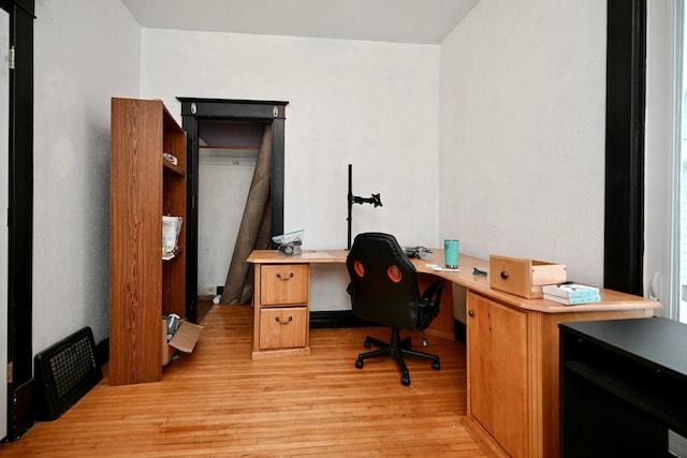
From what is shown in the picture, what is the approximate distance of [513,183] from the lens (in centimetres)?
204

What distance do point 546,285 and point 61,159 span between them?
2531 mm

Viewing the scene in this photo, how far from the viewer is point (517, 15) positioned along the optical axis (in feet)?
6.57

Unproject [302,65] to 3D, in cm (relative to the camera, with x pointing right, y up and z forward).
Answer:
(-39, 153, 290)

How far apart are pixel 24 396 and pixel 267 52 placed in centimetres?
292

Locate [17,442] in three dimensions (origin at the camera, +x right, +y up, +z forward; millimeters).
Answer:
(-1474, -967, 1400)

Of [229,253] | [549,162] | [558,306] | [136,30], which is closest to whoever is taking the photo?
[558,306]

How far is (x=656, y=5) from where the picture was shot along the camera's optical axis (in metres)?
1.26

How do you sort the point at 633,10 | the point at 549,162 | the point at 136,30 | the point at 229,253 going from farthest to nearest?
1. the point at 229,253
2. the point at 136,30
3. the point at 549,162
4. the point at 633,10

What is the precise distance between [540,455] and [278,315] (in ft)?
5.43

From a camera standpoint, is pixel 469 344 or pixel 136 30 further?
pixel 136 30

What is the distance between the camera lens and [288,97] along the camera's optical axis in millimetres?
2887

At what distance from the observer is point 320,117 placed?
9.59 feet

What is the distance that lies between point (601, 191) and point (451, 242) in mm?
748

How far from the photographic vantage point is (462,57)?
105 inches

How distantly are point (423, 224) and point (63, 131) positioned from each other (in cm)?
276

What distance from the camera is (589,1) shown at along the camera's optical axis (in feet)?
4.94

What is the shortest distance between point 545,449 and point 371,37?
10.4 ft

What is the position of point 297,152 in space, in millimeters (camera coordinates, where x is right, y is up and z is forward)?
(-427, 713, 2896)

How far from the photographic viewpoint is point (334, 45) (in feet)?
9.62

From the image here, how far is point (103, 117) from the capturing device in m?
2.15

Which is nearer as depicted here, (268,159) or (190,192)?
(190,192)

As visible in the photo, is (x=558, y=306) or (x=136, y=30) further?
(x=136, y=30)
